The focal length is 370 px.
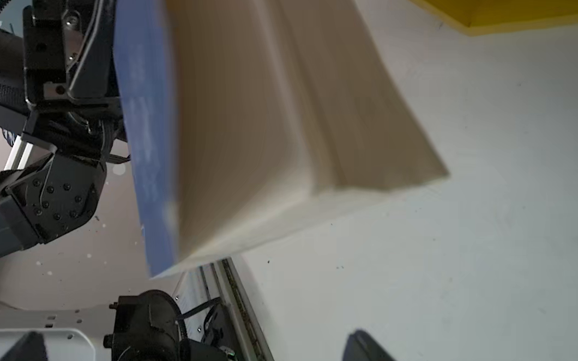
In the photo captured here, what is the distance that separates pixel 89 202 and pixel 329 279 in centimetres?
23.0

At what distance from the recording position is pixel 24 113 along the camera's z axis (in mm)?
250

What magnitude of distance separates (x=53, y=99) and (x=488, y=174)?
284mm

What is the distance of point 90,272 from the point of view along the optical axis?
66.1 centimetres

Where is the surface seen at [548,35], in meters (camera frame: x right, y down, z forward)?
(0.162, -0.091, 0.281)

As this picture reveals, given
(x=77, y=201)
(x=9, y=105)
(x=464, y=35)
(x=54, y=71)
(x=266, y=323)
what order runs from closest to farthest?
1. (x=54, y=71)
2. (x=9, y=105)
3. (x=77, y=201)
4. (x=464, y=35)
5. (x=266, y=323)

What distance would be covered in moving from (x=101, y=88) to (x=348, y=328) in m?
0.264

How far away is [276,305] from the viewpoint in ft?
1.413

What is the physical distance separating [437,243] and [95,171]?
260mm

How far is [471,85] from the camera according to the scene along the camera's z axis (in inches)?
12.50

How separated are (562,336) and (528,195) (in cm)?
7.1

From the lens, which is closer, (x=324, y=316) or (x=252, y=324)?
(x=324, y=316)

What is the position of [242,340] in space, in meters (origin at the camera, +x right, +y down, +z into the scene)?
(-0.058, 0.174, 0.450)

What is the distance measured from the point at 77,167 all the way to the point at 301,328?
0.830 feet

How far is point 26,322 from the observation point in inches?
13.18

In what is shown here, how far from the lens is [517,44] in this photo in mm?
297

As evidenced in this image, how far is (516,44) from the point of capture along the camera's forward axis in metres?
0.298

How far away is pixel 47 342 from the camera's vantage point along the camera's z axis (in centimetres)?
32.7

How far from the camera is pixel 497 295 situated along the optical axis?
0.834ft

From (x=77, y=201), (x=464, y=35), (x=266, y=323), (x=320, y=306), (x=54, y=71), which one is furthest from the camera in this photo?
(x=266, y=323)

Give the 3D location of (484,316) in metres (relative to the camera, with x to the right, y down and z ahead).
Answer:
(0.106, 0.071, 0.256)

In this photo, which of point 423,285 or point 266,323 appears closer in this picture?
point 423,285

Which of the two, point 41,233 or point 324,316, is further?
point 324,316
